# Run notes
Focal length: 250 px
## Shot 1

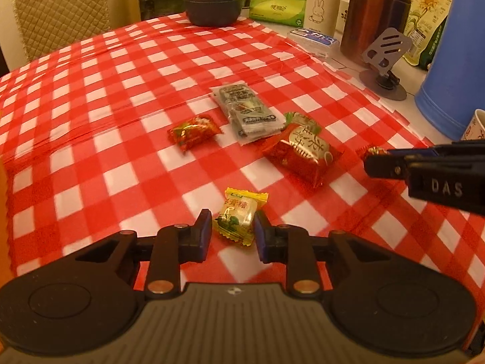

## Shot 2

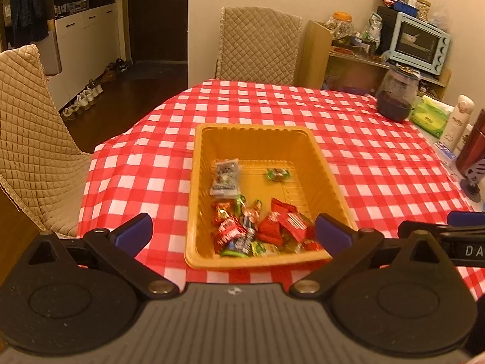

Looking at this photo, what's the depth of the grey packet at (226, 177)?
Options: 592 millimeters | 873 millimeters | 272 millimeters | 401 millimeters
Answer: 401 millimeters
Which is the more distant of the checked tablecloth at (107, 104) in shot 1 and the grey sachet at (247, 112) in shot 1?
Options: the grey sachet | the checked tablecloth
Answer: the checked tablecloth
